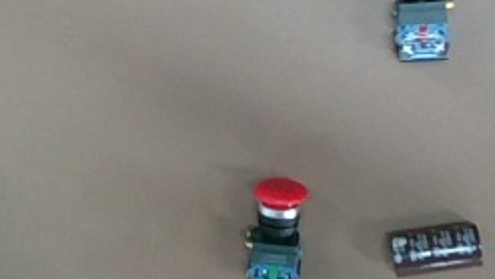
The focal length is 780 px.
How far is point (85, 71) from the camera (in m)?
0.551
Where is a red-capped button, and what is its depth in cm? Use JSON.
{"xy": [277, 191], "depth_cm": 53.3}
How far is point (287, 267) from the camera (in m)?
0.532
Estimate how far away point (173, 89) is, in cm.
55.1
